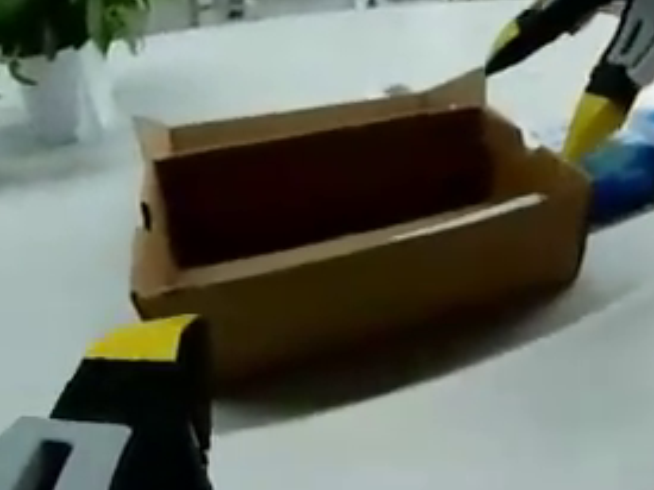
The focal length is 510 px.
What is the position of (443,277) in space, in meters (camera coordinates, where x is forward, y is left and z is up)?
(0.303, -0.070, -0.020)

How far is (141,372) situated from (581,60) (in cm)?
86.5

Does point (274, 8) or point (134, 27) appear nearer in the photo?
point (134, 27)

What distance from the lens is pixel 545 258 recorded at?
0.318 m

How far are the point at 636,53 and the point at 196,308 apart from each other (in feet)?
0.965

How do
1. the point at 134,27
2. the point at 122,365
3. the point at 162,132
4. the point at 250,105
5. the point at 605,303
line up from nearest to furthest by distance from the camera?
1. the point at 122,365
2. the point at 605,303
3. the point at 162,132
4. the point at 134,27
5. the point at 250,105

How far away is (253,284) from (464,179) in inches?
9.87

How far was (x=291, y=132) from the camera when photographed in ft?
1.780

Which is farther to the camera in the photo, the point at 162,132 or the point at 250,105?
the point at 250,105

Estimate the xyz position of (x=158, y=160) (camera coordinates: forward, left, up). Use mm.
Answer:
(377, 134, 56)

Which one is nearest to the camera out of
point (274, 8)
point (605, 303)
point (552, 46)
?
point (605, 303)

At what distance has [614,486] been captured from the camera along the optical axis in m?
0.220

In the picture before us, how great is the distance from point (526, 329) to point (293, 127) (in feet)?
1.093

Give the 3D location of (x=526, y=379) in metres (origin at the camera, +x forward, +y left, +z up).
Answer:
(0.292, -0.116, -0.089)

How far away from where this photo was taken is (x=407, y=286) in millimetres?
300

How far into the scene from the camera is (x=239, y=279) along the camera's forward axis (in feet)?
0.883

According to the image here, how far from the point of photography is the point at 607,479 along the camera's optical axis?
0.225 meters

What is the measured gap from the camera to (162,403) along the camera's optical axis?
0.090 meters

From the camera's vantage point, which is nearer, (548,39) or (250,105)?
(548,39)

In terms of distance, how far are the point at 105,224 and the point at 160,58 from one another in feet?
1.876

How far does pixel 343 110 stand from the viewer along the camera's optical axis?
0.547 m

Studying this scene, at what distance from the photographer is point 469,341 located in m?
0.326

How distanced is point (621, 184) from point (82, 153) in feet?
2.082
